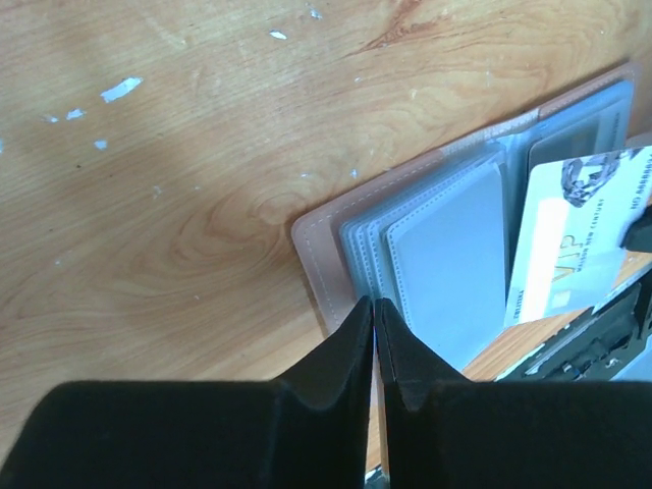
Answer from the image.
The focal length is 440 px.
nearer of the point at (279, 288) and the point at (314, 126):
The point at (314, 126)
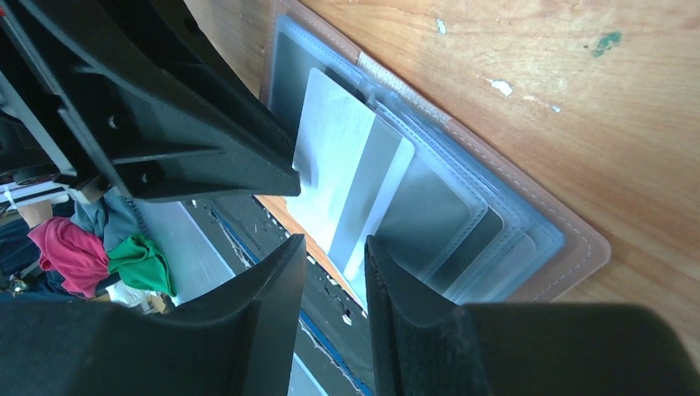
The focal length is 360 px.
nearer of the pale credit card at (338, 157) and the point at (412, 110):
The point at (412, 110)
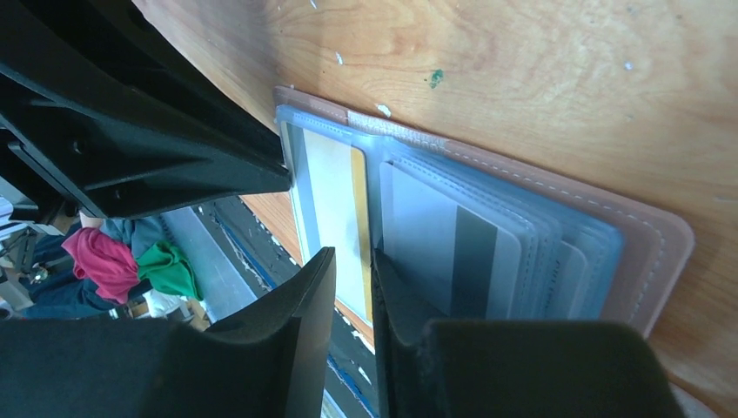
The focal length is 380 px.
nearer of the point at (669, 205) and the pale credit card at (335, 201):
The point at (669, 205)
